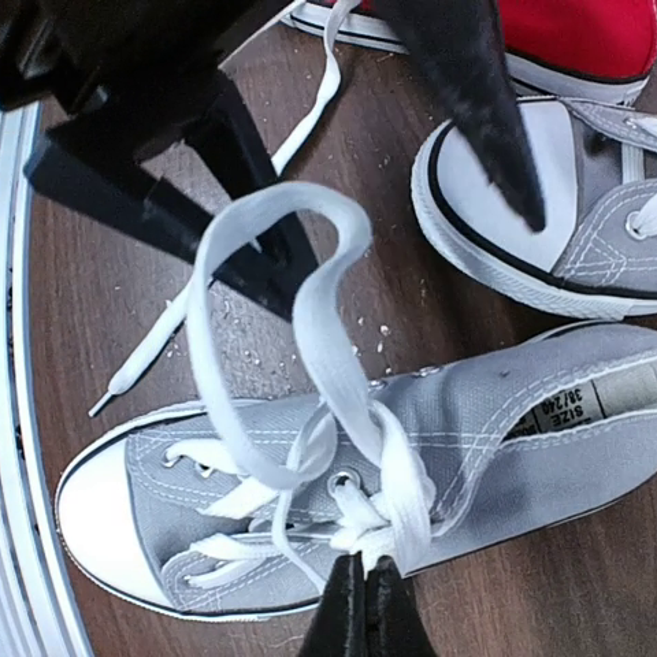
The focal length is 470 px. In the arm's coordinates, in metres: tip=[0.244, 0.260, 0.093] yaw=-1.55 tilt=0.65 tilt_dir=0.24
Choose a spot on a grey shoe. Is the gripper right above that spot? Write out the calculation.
Grey shoe: at (533, 434)
Going straight down, the gripper lands at: (376, 554)
Error right in the picture ≈ 0.044 m
Error up in the picture ≈ 0.029 m
Picture right, in the arm's axes = (cos(yaw), sin(yaw)) = (cos(-1.55), sin(-1.55)) = (0.021, -1.000)
Picture up, in the arm's axes = (-sin(yaw), cos(yaw)) = (1.000, 0.021)
Move = error right · picture right + error up · picture up = 0.044 · (0.021, -1.000) + 0.029 · (1.000, 0.021) = (0.030, -0.043) m
Target = tip + move = (0.244, 0.260) + (0.030, -0.043) = (0.274, 0.217) m
Distance to move = √(0.030² + (-0.043)²) = 0.052 m
Lined up (within 0.02 m)? 0.052 ≥ 0.02, so no
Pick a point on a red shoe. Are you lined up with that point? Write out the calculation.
Red shoe: at (585, 48)
Going straight down, the gripper lands at: (376, 554)
Error right in the picture ≈ 0.088 m
Error up in the picture ≈ 0.174 m
Picture right, in the arm's axes = (cos(yaw), sin(yaw)) = (cos(-1.55), sin(-1.55)) = (0.021, -1.000)
Picture up, in the arm's axes = (-sin(yaw), cos(yaw)) = (1.000, 0.021)
Move = error right · picture right + error up · picture up = 0.088 · (0.021, -1.000) + 0.174 · (1.000, 0.021) = (0.176, -0.084) m
Target = tip + move = (0.244, 0.260) + (0.176, -0.084) = (0.420, 0.176) m
Distance to move = √(0.176² + (-0.084)²) = 0.195 m
Lined up (within 0.02 m)? 0.195 ≥ 0.02, so no
